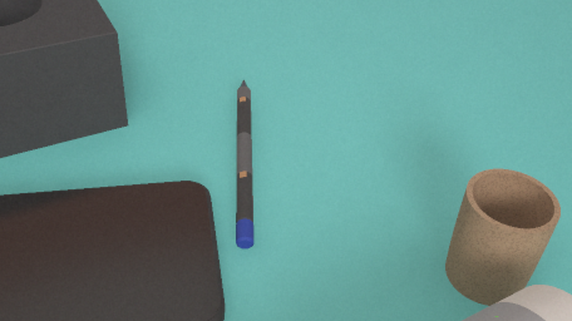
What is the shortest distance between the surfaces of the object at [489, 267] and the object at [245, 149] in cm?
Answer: 7.6
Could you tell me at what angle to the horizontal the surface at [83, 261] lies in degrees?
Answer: 0
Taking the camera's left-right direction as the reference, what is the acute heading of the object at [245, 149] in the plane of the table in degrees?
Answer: 87
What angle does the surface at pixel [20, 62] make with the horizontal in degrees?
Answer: 90
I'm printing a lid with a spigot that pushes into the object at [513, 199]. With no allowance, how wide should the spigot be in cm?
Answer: 2.8
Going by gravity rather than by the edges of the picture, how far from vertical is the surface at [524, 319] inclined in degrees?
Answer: 72
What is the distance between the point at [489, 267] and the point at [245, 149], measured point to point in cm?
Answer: 11.9
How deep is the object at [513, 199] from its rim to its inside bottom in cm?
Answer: 3.6
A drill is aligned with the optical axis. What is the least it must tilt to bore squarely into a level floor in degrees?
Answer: 49
